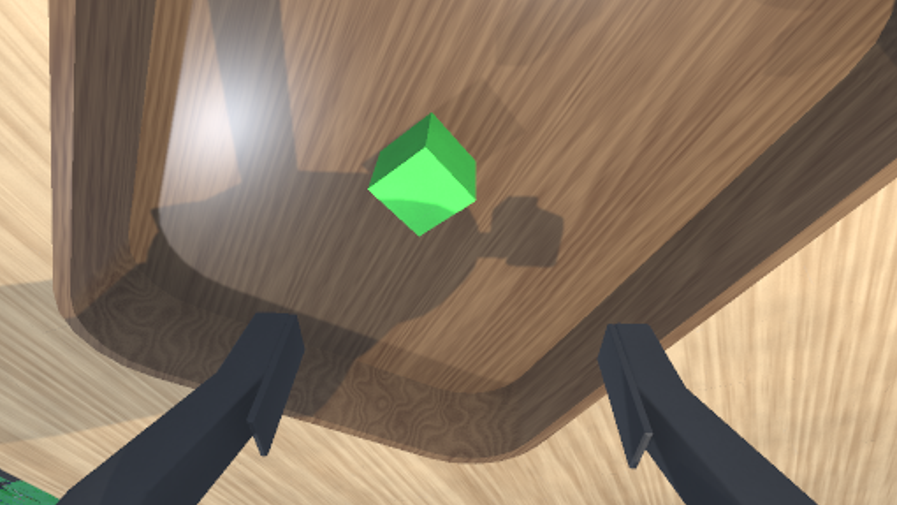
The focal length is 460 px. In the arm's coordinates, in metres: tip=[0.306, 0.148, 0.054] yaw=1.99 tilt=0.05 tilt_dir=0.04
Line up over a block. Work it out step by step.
Block: pixel (424, 176)
Going straight down, the gripper lands at: (457, 200)
Offset right in the image ≈ -0.011 m
Offset up in the image ≈ 0.009 m
Image right, in the arm's axes = (cos(yaw), sin(yaw)) = (cos(1.99), sin(1.99)) = (-0.407, 0.913)
Image up, in the arm's axes = (-sin(yaw), cos(yaw)) = (-0.913, -0.407)
Move = offset right * image right + offset up * image up = -0.011 * (-0.407, 0.913) + 0.009 * (-0.913, -0.407) = (-0.004, -0.014) m
Goal = tip + move = (0.306, 0.148) + (-0.004, -0.014) = (0.302, 0.134) m
Distance to move = sqrt((-0.004)^2 + (-0.014)^2) = 0.015 m
Lined up before moving (within 0.02 m)? 0.015 < 0.02, so yes
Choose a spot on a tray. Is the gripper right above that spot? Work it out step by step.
Tray: pixel (549, 23)
Going straight down, the gripper lands at: (457, 200)
Offset right in the image ≈ 0.027 m
Offset up in the image ≈ 0.053 m
Image right, in the arm's axes = (cos(yaw), sin(yaw)) = (cos(1.99), sin(1.99)) = (-0.407, 0.913)
Image up, in the arm's axes = (-sin(yaw), cos(yaw)) = (-0.913, -0.407)
Move = offset right * image right + offset up * image up = 0.027 * (-0.407, 0.913) + 0.053 * (-0.913, -0.407) = (-0.059, 0.003) m
Goal = tip + move = (0.306, 0.148) + (-0.059, 0.003) = (0.247, 0.151) m
Distance to move = sqrt((-0.059)^2 + 0.003^2) = 0.059 m
Lined up (within 0.02 m)? 0.059 >= 0.02, so no
